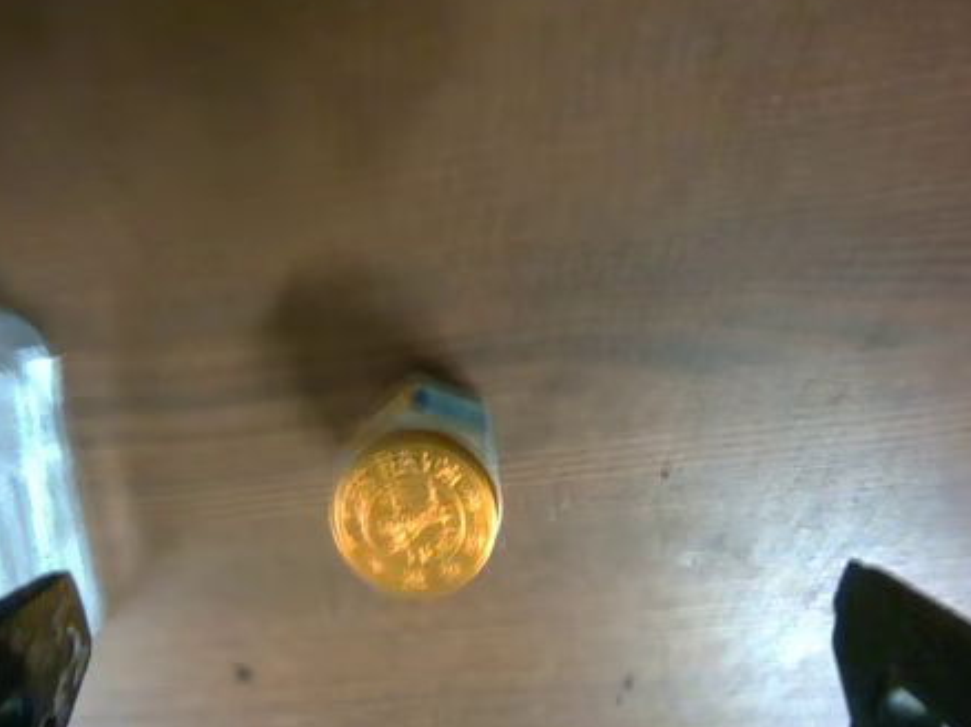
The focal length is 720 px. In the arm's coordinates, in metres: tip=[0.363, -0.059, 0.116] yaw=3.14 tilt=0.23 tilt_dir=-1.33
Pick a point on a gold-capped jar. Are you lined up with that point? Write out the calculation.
Gold-capped jar: pixel (417, 504)
Where the gripper would land: (452, 434)
Error right in the picture ≈ -0.007 m
Error up in the picture ≈ -0.014 m
Picture right, in the arm's axes = (cos(yaw), sin(yaw)) = (cos(3.14), sin(3.14)) = (-1.000, 0.002)
Picture up, in the arm's axes = (-sin(yaw), cos(yaw)) = (-0.002, -1.000)
Move = error right × picture right + error up × picture up = -0.007 × (-1.000, 0.002) + (-0.014) × (-0.002, -1.000) = (0.007, 0.014) m
Goal = tip + move = (0.363, -0.059) + (0.007, 0.014) = (0.370, -0.045) m
Distance to move = √(0.007² + 0.014²) = 0.016 m
Lined up (within 0.02 m)? 0.016 < 0.02, so yes
